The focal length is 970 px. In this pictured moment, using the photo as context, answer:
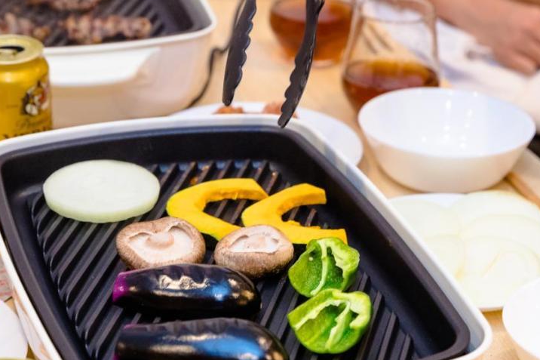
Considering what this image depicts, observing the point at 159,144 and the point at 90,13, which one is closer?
the point at 159,144

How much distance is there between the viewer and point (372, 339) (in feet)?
3.25

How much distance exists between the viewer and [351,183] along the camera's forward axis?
1.19m

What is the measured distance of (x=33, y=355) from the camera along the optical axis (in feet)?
3.59

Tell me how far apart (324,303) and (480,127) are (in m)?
0.70

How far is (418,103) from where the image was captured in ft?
5.22

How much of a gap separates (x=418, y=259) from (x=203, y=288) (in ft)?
0.77

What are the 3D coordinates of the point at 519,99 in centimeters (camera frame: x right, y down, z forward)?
(58, -19, 224)

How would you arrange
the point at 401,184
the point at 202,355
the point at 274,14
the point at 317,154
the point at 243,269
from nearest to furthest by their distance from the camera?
the point at 202,355
the point at 243,269
the point at 317,154
the point at 401,184
the point at 274,14

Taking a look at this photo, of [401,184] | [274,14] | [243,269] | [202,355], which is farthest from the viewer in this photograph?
[274,14]

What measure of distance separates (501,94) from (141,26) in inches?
39.1

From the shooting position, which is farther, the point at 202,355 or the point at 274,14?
the point at 274,14

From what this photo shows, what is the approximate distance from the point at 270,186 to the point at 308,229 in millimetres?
141

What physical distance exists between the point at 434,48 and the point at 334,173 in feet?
1.76

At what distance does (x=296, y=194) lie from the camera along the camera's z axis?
120 cm

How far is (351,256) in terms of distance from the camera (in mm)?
1062

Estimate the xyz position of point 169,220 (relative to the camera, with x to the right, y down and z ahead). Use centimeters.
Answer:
(-11, 5, 111)

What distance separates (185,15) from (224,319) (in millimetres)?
862

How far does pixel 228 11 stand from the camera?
2065 mm

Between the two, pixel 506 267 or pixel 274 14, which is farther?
pixel 274 14

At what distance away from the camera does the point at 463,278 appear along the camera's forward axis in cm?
121

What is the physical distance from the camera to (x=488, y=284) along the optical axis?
3.93 feet

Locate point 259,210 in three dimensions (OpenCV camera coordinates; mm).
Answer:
(-12, 37, 1171)
